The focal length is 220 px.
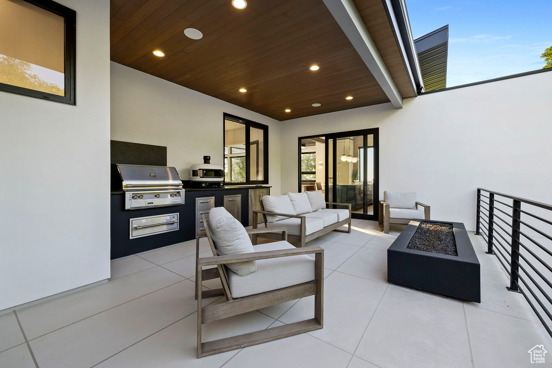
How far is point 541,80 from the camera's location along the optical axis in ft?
12.4

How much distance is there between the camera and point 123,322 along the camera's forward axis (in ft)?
5.35

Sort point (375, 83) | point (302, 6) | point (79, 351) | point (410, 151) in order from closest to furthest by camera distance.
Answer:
point (79, 351) < point (302, 6) < point (375, 83) < point (410, 151)

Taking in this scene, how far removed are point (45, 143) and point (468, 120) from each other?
6.42m

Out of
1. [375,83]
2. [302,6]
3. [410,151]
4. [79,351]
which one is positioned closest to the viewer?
[79,351]

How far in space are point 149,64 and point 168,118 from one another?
36.7 inches

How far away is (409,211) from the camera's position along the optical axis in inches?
166

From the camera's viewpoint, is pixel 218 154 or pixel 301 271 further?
pixel 218 154

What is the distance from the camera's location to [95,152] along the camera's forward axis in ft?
7.20

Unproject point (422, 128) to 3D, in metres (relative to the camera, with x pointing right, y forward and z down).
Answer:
(3.24, 4.85, -1.23)

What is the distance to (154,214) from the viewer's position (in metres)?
3.29

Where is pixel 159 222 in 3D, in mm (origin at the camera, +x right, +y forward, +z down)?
(-1766, 3332, 582)

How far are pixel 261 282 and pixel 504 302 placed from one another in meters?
2.15

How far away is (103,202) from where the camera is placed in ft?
7.45

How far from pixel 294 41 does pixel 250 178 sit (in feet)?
12.2

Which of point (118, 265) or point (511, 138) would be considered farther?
point (511, 138)

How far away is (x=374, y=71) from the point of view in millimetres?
3293

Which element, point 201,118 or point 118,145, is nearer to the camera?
point 118,145

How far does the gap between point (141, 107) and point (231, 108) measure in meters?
2.13

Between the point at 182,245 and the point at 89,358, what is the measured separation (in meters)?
2.29

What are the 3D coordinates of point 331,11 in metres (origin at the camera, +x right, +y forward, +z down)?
(0.54, 2.13, -1.67)

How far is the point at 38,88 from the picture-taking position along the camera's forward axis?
1898 millimetres

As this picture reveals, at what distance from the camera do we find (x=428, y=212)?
13.6ft
